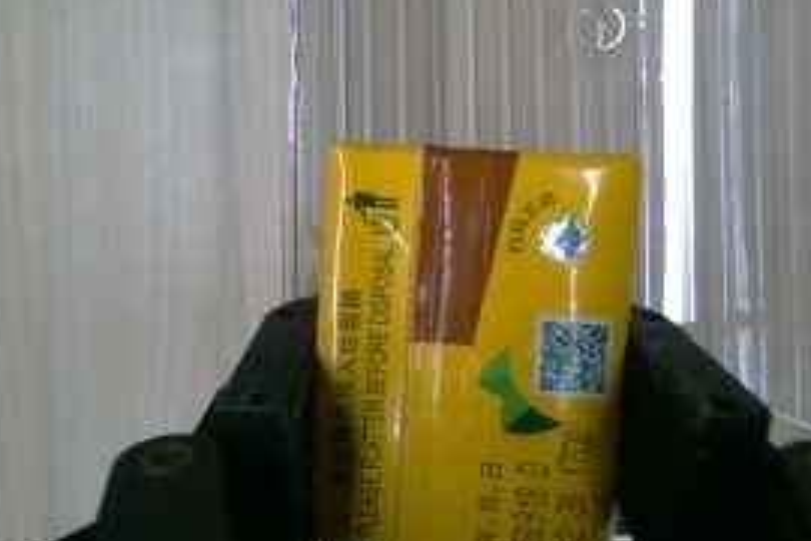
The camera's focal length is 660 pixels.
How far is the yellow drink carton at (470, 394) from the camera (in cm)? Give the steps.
Physical span ≈ 3.3 cm
Edge pixels: (319, 384), (616, 404)
Span in pixels = sqrt((616 - 319)^2 + (404 - 384)^2) = 298 px
Distance = focal length * physical span / span in pixels = 660 * 3.3 / 298 = 7.3 cm
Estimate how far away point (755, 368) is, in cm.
19.3
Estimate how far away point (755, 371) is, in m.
0.193
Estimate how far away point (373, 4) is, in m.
0.195
